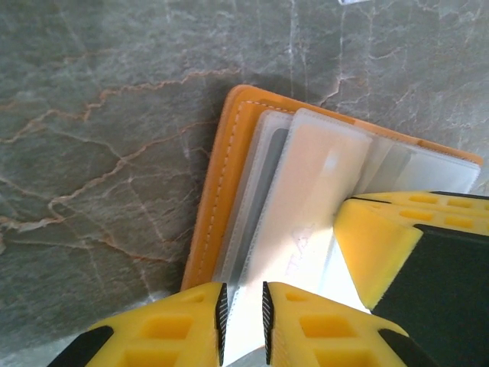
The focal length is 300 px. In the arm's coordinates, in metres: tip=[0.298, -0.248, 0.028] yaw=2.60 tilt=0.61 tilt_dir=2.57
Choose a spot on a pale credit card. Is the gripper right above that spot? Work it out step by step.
Pale credit card: at (313, 199)
Spot straight below the gripper: (230, 279)
Error right in the picture ≈ 0.037 m
Error up in the picture ≈ 0.019 m
Picture right, in the arm's axes = (cos(yaw), sin(yaw)) = (cos(2.60), sin(2.60)) = (-0.857, 0.516)
Picture up, in the arm's axes = (-sin(yaw), cos(yaw)) = (-0.516, -0.857)
Move = error right × picture right + error up × picture up = 0.037 × (-0.857, 0.516) + 0.019 × (-0.516, -0.857) = (-0.042, 0.003) m
Target = tip + move = (0.298, -0.248) + (-0.042, 0.003) = (0.256, -0.245) m
Distance to move = √((-0.042)² + 0.003²) = 0.042 m
Lined up (within 0.02 m)? 0.042 ≥ 0.02, so no
